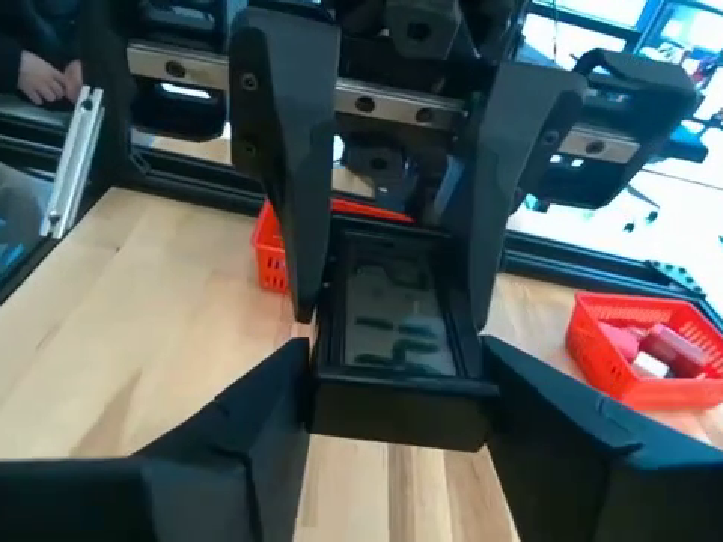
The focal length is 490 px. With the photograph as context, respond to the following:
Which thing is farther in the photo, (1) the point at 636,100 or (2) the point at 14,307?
(2) the point at 14,307

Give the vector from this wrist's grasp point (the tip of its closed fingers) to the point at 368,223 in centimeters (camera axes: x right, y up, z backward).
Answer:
(-0.7, 3.2, -2.5)

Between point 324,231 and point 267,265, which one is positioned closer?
point 324,231

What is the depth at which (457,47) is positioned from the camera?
155 millimetres

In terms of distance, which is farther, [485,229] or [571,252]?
[571,252]

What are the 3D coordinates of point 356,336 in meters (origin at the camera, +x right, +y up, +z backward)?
(-0.001, -0.013, -0.099)

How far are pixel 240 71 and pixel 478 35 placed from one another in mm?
78

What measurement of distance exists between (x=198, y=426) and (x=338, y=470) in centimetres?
30.2

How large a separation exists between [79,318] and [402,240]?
352 millimetres

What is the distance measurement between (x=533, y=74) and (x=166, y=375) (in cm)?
33.0

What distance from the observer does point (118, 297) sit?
415 mm

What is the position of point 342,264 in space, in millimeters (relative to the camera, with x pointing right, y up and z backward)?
(-5, 2, -121)

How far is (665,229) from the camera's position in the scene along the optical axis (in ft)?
10.14

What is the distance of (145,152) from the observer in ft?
1.84

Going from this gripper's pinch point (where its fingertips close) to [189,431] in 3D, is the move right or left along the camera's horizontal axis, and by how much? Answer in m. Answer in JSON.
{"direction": "left", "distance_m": 0.032}

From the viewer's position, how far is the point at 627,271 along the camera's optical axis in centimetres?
66.2

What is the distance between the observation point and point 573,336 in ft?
1.65

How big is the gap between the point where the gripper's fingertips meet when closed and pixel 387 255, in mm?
29

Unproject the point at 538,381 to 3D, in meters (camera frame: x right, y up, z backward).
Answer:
(0.029, -0.018, -0.081)

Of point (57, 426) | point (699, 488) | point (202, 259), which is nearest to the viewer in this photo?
point (699, 488)

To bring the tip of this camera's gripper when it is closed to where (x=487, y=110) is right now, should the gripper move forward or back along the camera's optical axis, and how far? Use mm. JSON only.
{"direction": "forward", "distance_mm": 30}

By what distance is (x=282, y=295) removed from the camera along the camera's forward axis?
0.47 metres

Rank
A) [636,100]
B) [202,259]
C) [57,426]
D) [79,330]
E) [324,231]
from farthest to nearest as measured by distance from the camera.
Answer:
[202,259], [79,330], [57,426], [636,100], [324,231]

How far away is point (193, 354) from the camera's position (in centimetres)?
39.0

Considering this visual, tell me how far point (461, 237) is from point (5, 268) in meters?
0.43

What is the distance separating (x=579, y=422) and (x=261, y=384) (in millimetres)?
48

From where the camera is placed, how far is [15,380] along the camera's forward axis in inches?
13.12
